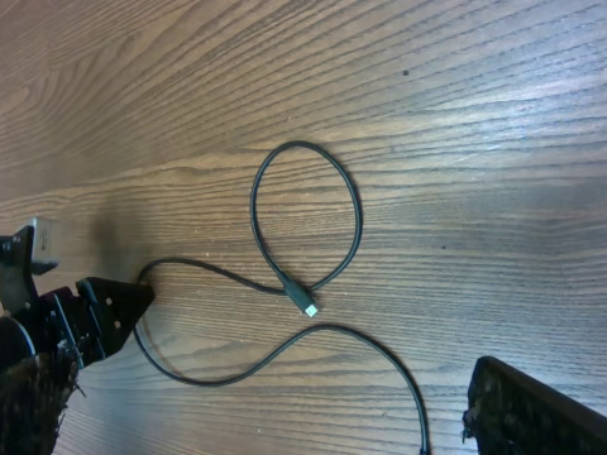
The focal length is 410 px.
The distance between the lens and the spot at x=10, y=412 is 7.1cm.
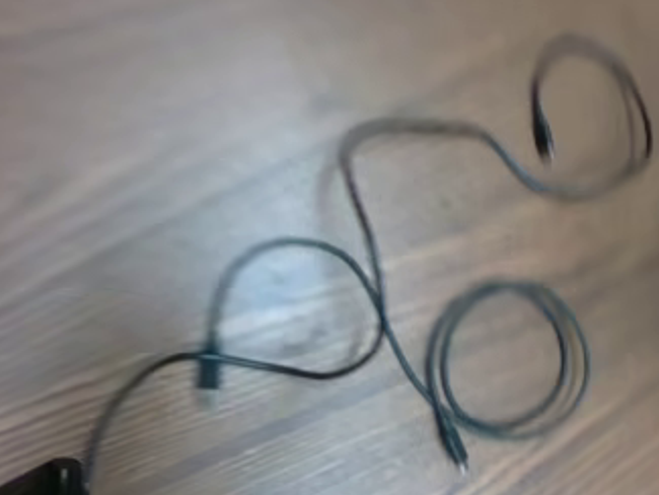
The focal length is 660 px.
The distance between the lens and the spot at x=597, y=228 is 48.9cm.
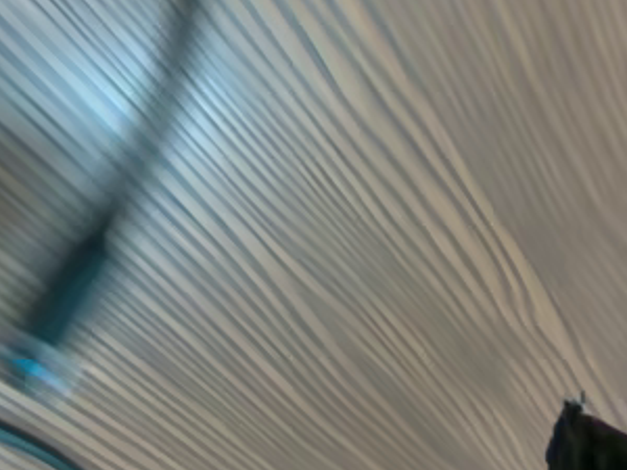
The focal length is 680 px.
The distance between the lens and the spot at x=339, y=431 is 24.0cm.
